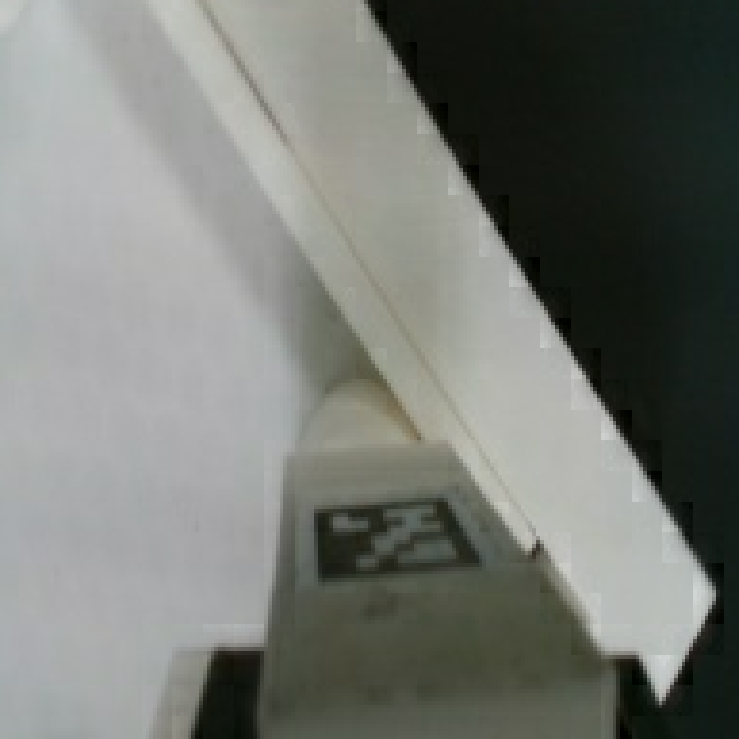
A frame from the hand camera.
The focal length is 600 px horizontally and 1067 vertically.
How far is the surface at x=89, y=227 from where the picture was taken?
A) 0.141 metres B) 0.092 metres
A
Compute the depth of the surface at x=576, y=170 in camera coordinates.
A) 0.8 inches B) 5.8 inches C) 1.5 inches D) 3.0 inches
B
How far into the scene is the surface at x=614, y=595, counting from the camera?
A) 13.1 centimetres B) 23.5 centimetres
A
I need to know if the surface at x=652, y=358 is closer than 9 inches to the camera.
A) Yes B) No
A
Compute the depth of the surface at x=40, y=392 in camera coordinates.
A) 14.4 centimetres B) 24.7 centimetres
A
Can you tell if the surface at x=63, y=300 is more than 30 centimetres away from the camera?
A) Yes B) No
B
